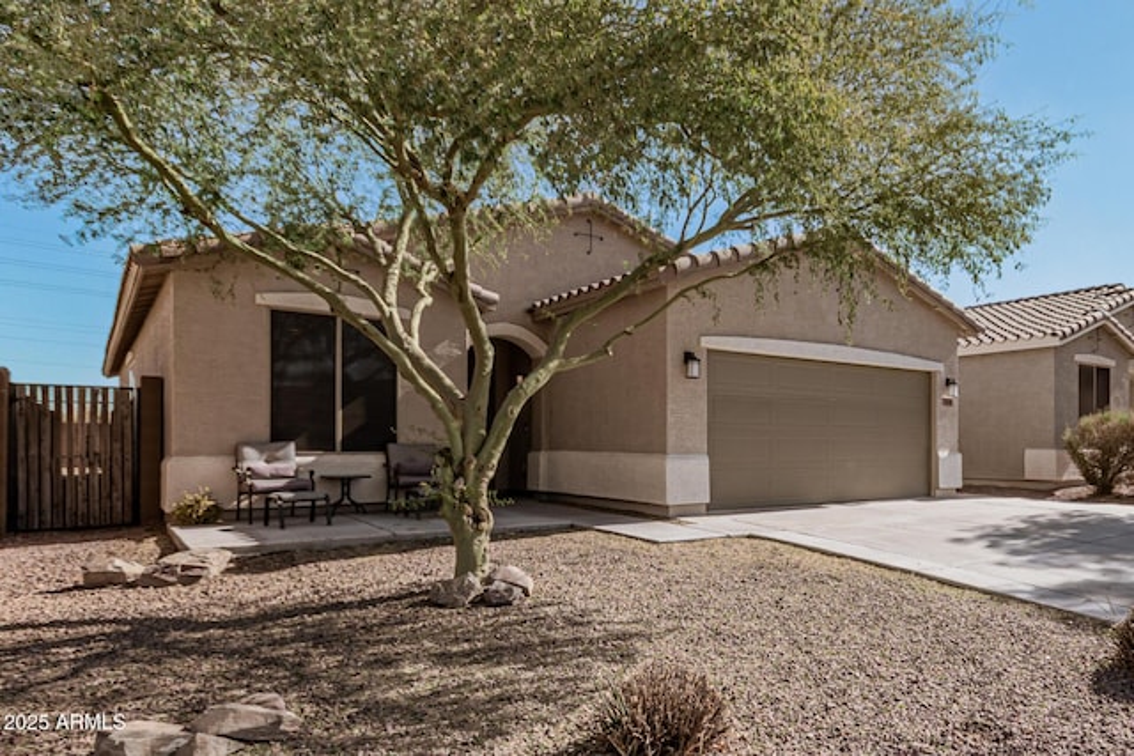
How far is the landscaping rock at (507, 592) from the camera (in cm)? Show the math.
Endpoints: (480, 595), (527, 595)
Real size ≈ 38.5 cm
Size in pixels = 527 - 480 = 47 px
Focal length ≈ 720 px
Distance = focal length × real size / size in pixels = 720 × 38.5 / 47 = 589.8 cm
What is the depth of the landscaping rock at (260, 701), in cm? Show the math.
Endpoints: (241, 698), (287, 707)
Real size ≈ 23.6 cm
Size in pixels = √((287 - 241)² + (707 - 698)²) = 47 px
Distance = focal length × real size / size in pixels = 720 × 23.6 / 47 = 361.5 cm
